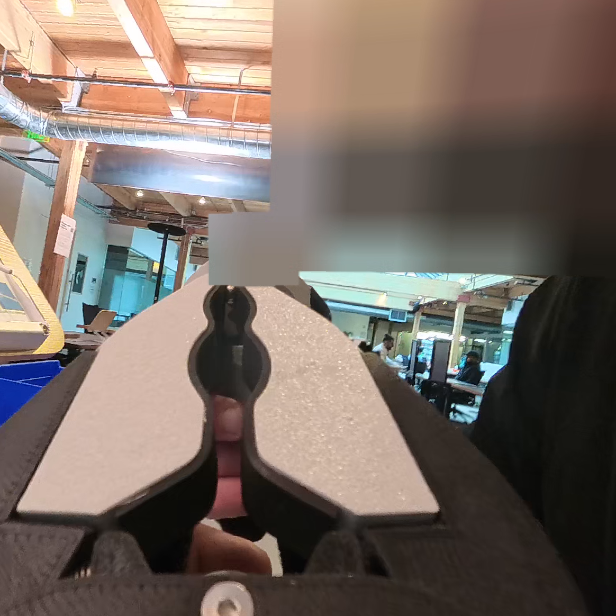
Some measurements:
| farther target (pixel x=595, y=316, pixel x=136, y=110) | Pixel x=136, y=110. |
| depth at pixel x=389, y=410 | 84 millimeters. |
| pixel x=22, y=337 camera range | 317 millimeters. |
